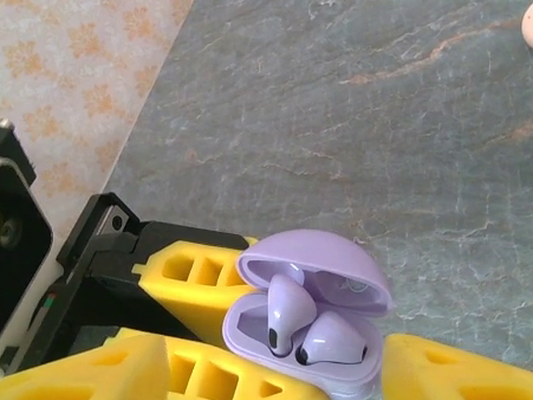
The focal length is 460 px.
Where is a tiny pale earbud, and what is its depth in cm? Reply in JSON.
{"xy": [293, 311], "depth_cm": 12.5}
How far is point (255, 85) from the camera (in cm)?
55.3
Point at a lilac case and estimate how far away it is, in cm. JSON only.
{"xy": [345, 282], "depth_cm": 13.2}
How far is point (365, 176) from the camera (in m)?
0.407
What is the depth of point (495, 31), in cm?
37.8
